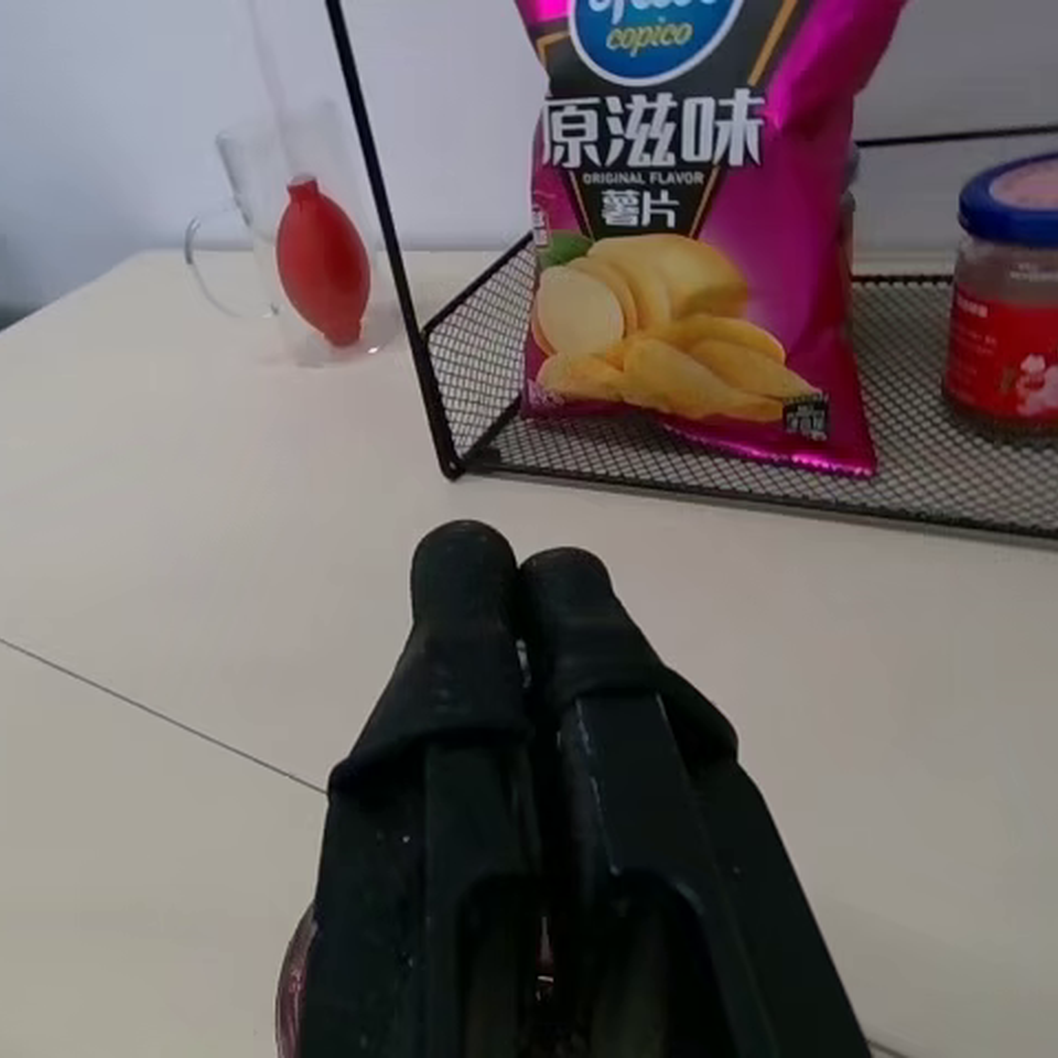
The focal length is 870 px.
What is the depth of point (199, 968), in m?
0.211
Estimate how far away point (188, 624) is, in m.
0.325
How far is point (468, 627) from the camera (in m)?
0.080
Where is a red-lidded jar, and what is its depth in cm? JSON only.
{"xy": [1048, 289], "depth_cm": 26.2}
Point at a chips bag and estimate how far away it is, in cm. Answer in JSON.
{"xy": [695, 221], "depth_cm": 26.8}
